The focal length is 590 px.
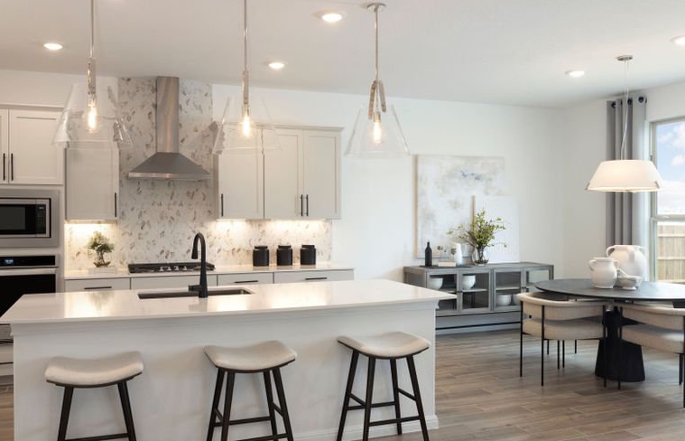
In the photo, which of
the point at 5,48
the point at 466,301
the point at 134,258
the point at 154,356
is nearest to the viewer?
the point at 154,356

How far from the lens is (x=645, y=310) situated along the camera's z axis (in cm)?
462

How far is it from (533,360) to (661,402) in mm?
1330

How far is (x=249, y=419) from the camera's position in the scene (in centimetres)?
316

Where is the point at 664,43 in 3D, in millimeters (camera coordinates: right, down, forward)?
(2547, -1396, 4872)

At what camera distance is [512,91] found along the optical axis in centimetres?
666

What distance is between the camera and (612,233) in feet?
22.9

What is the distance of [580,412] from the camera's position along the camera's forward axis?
4.20m

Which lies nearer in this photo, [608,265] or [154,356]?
[154,356]

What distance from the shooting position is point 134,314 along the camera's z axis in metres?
3.05

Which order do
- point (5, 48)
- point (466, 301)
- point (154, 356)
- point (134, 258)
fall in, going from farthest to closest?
1. point (466, 301)
2. point (134, 258)
3. point (5, 48)
4. point (154, 356)

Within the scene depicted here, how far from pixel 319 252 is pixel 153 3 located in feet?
11.1

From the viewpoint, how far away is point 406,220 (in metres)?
6.97

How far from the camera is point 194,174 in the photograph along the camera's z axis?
533 cm

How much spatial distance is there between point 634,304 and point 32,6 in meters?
4.89

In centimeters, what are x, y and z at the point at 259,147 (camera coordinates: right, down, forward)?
(-53, -47, 379)

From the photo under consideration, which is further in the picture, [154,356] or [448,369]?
[448,369]

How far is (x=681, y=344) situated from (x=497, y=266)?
2.70 metres

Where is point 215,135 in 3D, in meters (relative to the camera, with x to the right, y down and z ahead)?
(-1.28, -0.86, 5.92)

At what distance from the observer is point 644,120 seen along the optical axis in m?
6.65

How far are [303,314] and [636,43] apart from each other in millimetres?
3495

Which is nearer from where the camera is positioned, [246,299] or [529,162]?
[246,299]

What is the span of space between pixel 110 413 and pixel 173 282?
7.41ft
